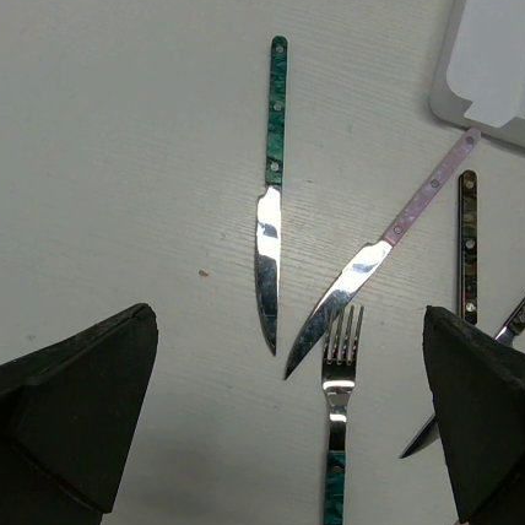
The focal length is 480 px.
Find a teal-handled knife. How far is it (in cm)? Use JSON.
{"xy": [269, 205], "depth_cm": 34.6}
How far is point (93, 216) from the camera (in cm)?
33.4
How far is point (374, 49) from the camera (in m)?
0.38
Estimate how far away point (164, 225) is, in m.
0.34
